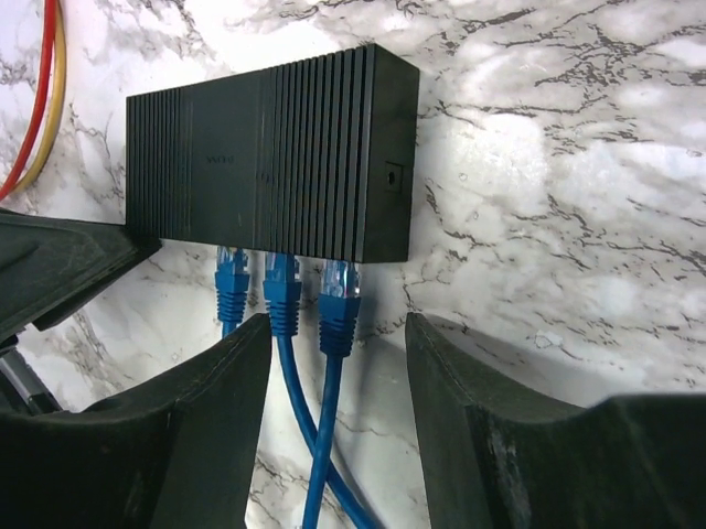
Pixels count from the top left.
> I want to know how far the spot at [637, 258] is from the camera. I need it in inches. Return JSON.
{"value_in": 4.5}
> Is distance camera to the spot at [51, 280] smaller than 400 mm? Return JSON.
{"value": true}
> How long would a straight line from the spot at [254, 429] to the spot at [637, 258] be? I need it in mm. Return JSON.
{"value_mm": 114}
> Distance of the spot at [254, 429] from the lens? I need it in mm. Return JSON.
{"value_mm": 120}
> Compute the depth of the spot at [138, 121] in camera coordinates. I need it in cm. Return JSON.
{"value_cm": 19.6}
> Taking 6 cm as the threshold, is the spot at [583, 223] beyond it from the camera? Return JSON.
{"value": true}
